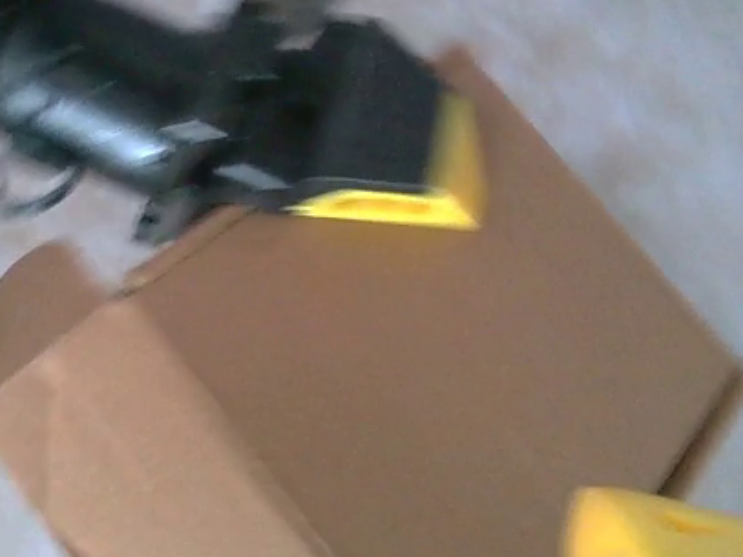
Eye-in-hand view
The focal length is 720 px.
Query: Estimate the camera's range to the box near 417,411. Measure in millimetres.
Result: It's about 202 mm away.
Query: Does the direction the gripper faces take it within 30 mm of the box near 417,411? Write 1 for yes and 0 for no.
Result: 0
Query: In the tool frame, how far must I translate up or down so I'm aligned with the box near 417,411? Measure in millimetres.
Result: It's 55 mm down in the gripper's frame.
